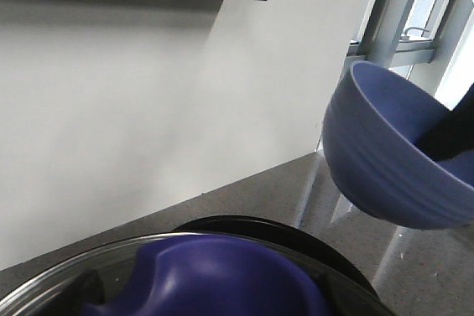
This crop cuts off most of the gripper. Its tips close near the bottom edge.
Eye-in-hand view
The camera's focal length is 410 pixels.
What is the projected distance from the fingertips to the light blue bowl at pixel (x=377, y=113) along the approach direction? A rough figure will do. Tell me briefly.
Answer: 0.16 meters from the fingertips.
What lateral offset separates the light blue bowl at pixel (x=377, y=113) from the gripper's fingertips? A rough figure will do. Tell me briefly.
Answer: Approximately 0.11 meters to the right.
Give the vertical distance between the gripper's pointing direction and the light blue bowl at pixel (x=377, y=113) in the hand-mounted camera view. A rough figure will do. Tell me briefly.
Answer: Go 0.02 meters up.
